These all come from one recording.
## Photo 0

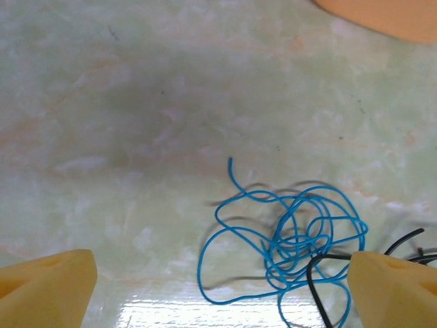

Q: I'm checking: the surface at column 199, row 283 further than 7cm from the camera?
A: yes
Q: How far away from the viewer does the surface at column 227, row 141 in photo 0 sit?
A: about 18.9cm
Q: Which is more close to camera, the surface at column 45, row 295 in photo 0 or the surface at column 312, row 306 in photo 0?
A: the surface at column 45, row 295 in photo 0
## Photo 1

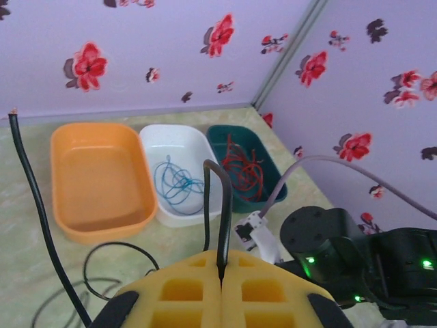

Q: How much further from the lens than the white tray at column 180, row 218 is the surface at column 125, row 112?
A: about 22.5cm
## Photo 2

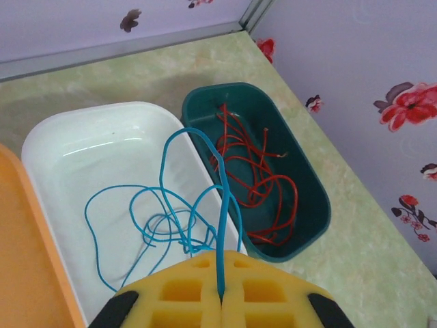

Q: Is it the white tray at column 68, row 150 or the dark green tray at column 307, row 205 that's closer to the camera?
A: the white tray
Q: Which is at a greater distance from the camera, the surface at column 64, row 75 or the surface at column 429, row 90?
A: the surface at column 429, row 90
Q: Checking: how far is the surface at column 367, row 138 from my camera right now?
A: about 57.5cm
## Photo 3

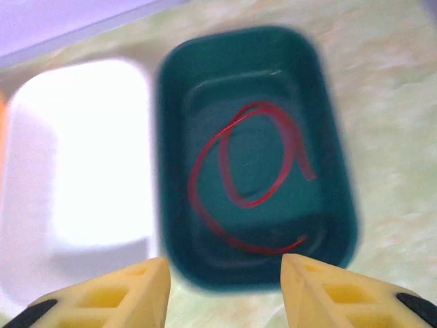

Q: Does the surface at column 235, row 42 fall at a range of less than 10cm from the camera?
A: no
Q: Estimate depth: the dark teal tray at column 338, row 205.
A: about 23.7cm
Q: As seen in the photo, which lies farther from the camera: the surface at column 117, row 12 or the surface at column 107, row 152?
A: the surface at column 117, row 12
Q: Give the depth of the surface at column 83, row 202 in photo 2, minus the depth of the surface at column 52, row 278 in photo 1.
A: -11.7cm
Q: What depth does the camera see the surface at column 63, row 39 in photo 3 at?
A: about 39.6cm
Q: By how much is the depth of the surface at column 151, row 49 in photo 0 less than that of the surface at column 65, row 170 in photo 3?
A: 14.4cm
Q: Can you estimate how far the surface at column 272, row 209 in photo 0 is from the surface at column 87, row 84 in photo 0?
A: about 15.1cm
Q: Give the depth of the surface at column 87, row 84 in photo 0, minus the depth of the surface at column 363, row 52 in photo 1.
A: -54.4cm
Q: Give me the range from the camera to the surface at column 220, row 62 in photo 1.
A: about 77.0cm
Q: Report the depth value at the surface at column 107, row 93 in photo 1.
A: about 65.4cm
